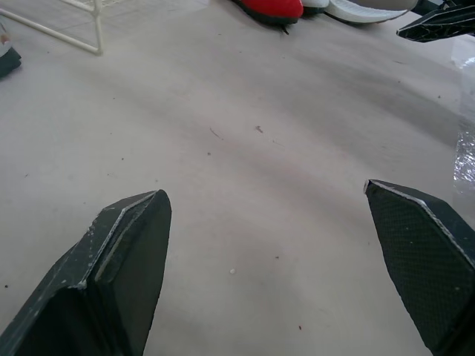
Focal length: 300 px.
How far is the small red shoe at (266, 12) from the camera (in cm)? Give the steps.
Physical size ≈ 6.8 cm
Endpoints: (246, 12), (302, 12)
Size in pixels = 302 − 246 = 56 px
Depth = focal length × physical size ÷ size in pixels = 300 × 6.8 ÷ 56 = 36.4 cm
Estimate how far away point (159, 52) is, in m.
0.255
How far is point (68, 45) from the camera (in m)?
0.229
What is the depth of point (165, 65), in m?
0.243
